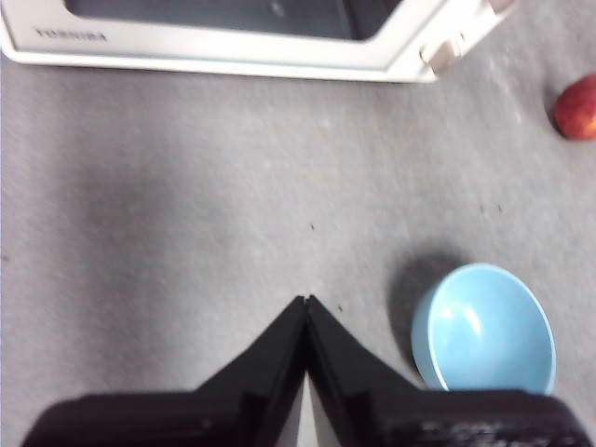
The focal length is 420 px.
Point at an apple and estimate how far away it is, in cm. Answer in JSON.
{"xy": [579, 107], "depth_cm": 49.2}
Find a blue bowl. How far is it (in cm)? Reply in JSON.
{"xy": [484, 331], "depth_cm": 38.2}
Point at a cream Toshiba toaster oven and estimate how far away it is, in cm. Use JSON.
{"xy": [233, 42], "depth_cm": 31.8}
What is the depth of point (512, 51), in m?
0.537
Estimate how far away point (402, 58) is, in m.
0.379
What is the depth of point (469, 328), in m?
0.386
